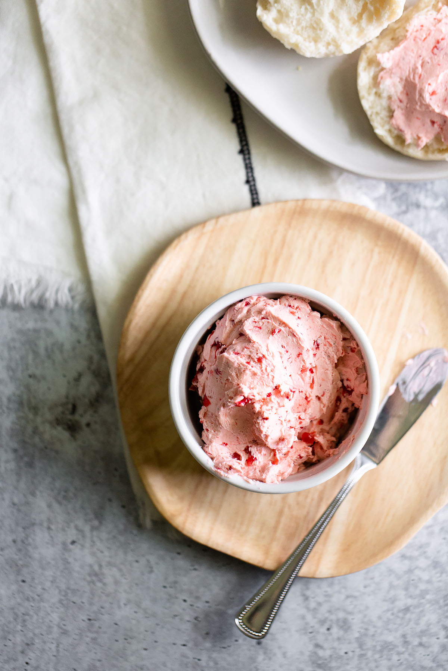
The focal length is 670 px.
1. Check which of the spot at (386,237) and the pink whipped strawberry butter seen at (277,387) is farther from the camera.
the spot at (386,237)
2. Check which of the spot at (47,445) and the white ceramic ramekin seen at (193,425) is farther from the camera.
the spot at (47,445)
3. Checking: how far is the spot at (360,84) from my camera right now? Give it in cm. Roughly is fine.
34 centimetres
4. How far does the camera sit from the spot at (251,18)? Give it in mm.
345 millimetres
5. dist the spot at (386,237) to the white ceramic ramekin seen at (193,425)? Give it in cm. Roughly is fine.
14 centimetres
